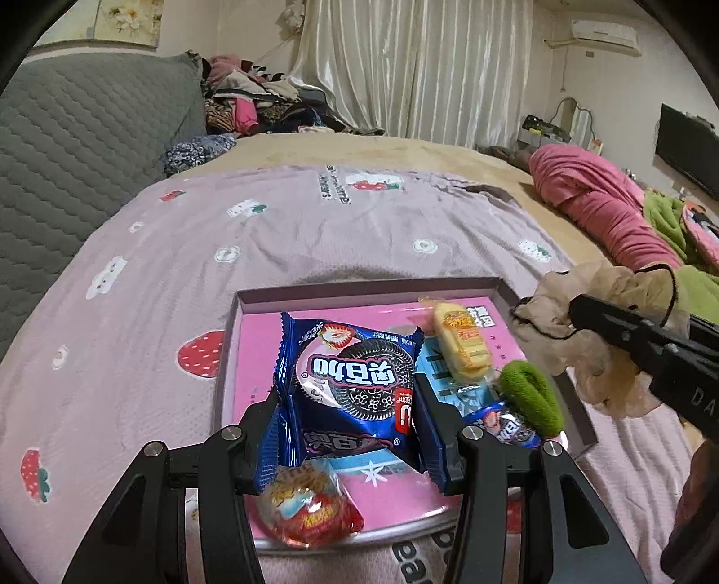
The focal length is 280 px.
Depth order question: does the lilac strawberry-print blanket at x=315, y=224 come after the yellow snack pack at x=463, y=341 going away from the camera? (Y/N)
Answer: Y.
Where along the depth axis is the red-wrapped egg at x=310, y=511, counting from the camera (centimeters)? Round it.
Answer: 12
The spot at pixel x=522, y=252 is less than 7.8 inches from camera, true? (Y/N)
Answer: N.
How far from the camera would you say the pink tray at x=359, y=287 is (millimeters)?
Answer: 285
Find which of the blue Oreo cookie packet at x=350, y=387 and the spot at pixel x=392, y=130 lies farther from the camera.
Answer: spot at pixel x=392, y=130
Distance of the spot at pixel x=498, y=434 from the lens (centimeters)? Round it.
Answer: 17
